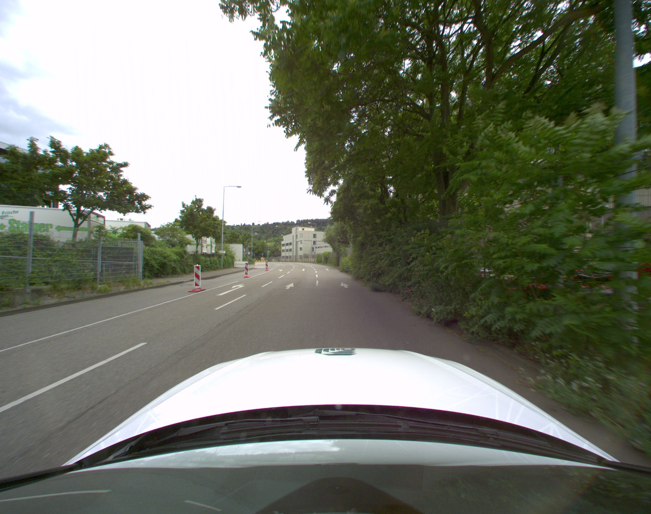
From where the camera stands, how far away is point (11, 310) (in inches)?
307

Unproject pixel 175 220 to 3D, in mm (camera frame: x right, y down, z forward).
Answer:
(-16096, -3879, 27115)

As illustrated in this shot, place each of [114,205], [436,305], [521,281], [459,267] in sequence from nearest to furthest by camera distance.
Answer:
[521,281] → [459,267] → [436,305] → [114,205]

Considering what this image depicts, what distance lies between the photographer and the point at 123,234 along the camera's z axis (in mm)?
17725

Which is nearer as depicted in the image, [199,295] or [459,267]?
[459,267]

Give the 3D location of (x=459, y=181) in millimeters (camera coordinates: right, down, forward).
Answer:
(2154, -1196, 3899)

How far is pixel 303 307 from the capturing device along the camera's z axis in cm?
776

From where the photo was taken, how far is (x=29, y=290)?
8.59 metres

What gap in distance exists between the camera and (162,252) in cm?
1916

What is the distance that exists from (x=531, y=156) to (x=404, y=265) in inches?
214

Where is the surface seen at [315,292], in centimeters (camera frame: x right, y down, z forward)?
(-42, 158, 1119)

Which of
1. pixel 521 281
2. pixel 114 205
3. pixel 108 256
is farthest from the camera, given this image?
pixel 114 205

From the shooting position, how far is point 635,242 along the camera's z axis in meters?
2.37

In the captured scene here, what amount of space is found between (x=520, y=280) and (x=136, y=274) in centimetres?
1610

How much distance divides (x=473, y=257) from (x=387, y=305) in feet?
13.9

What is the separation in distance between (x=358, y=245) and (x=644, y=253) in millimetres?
12211

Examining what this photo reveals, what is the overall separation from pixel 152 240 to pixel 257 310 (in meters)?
16.3

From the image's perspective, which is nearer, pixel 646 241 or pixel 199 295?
pixel 646 241

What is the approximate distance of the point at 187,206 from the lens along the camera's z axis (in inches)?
1105

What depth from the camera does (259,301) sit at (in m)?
9.10

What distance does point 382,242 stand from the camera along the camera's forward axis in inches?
421

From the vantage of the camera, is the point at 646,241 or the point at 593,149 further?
the point at 593,149

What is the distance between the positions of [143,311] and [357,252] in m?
11.0
